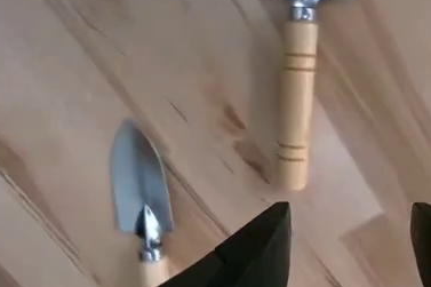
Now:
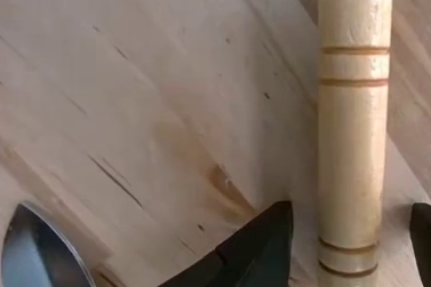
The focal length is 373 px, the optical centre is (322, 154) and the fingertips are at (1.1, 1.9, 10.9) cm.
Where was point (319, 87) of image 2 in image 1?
[282, 70]
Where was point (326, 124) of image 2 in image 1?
[284, 85]
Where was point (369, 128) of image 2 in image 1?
[303, 88]
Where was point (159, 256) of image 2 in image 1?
[194, 152]
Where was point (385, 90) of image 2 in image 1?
[313, 74]
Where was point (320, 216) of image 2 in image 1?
[279, 132]
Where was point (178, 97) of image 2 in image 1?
[214, 70]
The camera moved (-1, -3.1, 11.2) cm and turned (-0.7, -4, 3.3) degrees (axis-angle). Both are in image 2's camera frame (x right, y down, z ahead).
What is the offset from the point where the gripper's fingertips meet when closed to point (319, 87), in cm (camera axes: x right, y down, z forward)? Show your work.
Same point in image 1: (282, 70)
Lens distortion: small, but there's too little parallax to triangulate reliably
Estimated depth ≈ 9.3 cm
Right of the camera = (x − centre x) × depth / focal length = (319 − 322) × 9.3 / 373 = -0.1 cm
Down from the camera = (y − centre y) × depth / focal length = (87 − 154) × 9.3 / 373 = -1.7 cm
From the fingertips = (right, down, depth) − fingertips = (-0.1, -1.7, 9.3) − (1.1, 1.9, 10.9) = (-1.2, -3.6, -1.6) cm
Is that point where the fingertips would close? no
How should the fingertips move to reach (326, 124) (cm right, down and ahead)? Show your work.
Same point in image 1: (284, 85)
Lens distortion: too large to triangulate
Estimated depth ≈ 9.2 cm
Right of the camera = (x − centre x) × depth / focal length = (326 − 322) × 9.2 / 373 = 0.1 cm
Down from the camera = (y − centre y) × depth / focal length = (124 − 154) × 9.2 / 373 = -0.7 cm
From the fingertips = (right, down, depth) − fingertips = (0.1, -0.7, 9.2) − (1.1, 1.9, 10.9) = (-1.0, -2.6, -1.7) cm
Is that point where the fingertips would close? no
